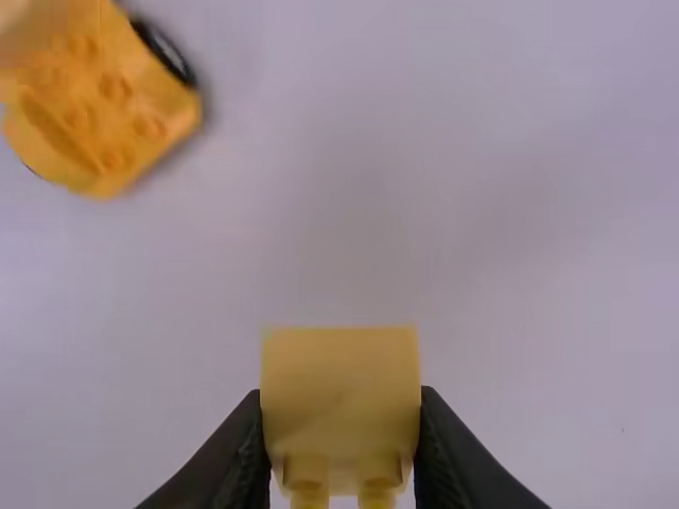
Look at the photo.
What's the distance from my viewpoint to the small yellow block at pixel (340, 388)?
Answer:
8.0 cm
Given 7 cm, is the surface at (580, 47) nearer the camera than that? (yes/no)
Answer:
no
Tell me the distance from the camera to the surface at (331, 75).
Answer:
15.2 cm
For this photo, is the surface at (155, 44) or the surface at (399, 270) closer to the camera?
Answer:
the surface at (155, 44)
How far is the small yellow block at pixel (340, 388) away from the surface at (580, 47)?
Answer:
15.4 cm
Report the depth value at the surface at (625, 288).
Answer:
18.3 cm
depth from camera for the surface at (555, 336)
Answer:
18.9 cm
